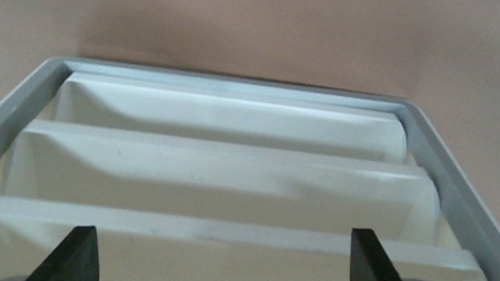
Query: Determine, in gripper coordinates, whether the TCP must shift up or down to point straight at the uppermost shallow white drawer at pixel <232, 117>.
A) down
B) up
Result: B
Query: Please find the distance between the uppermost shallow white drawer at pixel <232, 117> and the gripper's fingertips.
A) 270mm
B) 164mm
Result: B
